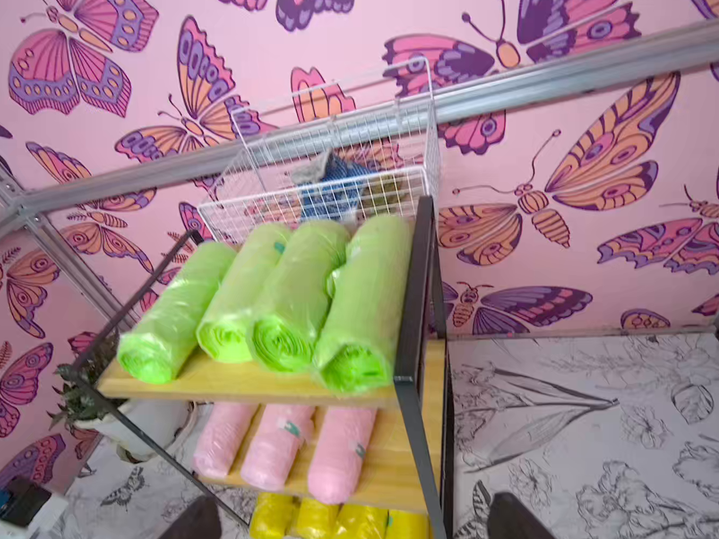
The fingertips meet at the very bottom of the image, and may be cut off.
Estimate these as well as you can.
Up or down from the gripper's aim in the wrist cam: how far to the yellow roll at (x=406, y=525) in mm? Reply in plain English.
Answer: In the gripper's frame, the yellow roll at (x=406, y=525) sits relative to its pointing line, up or down, at 336 mm down.
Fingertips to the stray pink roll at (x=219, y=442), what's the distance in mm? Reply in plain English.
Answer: The Euclidean distance from the gripper fingertips to the stray pink roll at (x=219, y=442) is 355 mm.
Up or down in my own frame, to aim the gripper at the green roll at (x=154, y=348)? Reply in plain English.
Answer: For pointing at the green roll at (x=154, y=348), the required vertical shift in the gripper's own frame is down.
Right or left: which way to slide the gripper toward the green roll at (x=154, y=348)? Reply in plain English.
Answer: To center on the green roll at (x=154, y=348), the arm must translate left.
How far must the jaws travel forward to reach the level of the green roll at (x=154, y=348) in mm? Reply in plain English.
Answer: In the pointing direction, the distance still to close between the jaws and the green roll at (x=154, y=348) is 169 mm.
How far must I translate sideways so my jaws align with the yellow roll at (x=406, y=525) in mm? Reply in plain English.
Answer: The side-to-side move that centers the gripper on the yellow roll at (x=406, y=525) is 65 mm right.
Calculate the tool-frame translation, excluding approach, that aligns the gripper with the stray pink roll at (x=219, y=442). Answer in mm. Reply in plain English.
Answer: In the gripper's frame, pointing the fingers straight at the stray pink roll at (x=219, y=442) calls for a shift of 151 mm left and 217 mm down.
